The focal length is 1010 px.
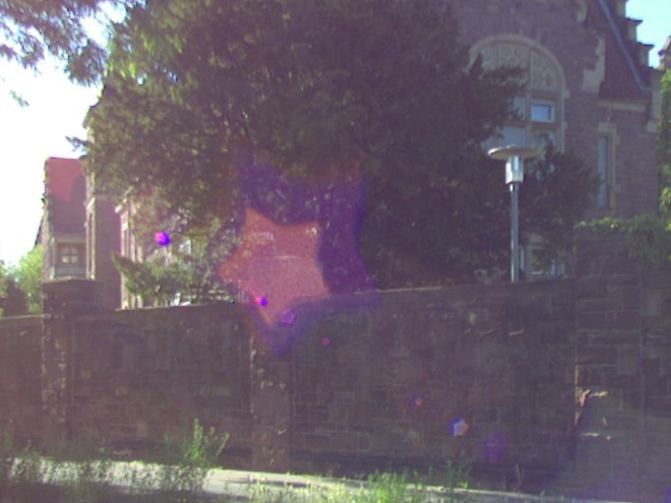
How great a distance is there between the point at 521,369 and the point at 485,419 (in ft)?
2.36

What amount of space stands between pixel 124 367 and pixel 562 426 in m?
7.40

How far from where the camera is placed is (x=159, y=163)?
20.6m

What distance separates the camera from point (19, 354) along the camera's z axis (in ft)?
56.3

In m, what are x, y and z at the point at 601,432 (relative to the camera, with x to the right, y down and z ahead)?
(2.74, 1.81, 10.27)

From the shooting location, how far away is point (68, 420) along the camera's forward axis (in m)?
16.1

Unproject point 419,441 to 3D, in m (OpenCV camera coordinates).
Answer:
(1.00, 2.18, 11.78)

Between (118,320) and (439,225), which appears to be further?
(439,225)

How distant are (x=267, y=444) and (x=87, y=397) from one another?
403 cm

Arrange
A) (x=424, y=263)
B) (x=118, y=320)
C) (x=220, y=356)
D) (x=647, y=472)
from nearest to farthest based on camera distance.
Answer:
(x=647, y=472) < (x=220, y=356) < (x=118, y=320) < (x=424, y=263)

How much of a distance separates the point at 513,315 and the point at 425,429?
176cm

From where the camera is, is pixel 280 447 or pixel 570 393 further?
pixel 280 447

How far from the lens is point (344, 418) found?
12.6 meters

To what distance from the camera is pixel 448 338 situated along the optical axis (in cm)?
1166

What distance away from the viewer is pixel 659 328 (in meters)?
10.1

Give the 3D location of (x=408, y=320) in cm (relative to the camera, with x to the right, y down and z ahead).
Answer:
(87, 81, 1206)

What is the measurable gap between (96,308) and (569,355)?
29.0 feet

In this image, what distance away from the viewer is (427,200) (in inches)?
732

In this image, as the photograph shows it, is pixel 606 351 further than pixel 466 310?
No

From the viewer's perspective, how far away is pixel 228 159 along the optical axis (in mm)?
21153

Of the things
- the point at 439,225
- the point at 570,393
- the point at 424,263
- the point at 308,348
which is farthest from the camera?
the point at 424,263

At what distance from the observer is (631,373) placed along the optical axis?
33.3 feet

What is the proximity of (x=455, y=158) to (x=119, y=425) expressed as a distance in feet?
23.6
